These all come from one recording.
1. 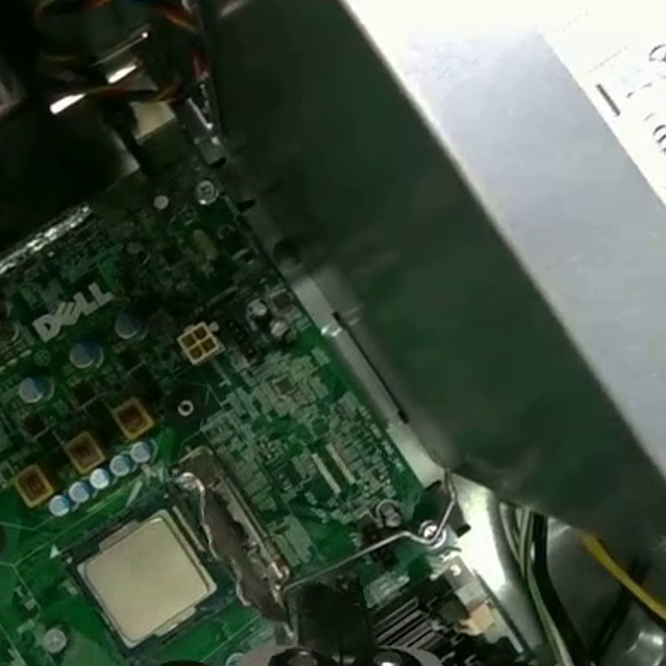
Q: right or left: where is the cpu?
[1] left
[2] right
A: 1
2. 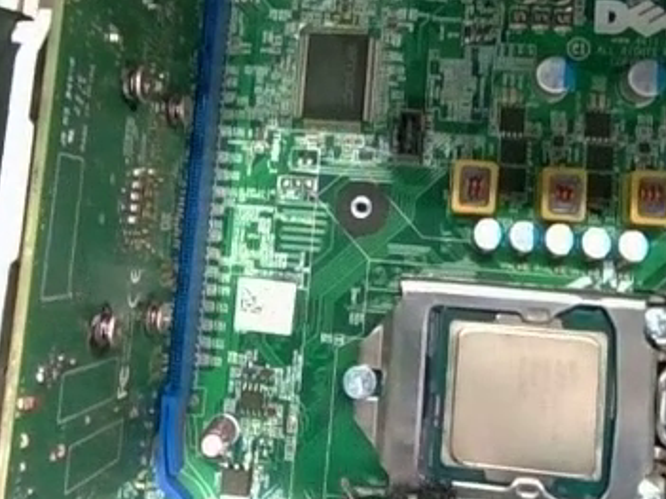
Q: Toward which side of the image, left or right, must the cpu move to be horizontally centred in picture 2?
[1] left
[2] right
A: 1
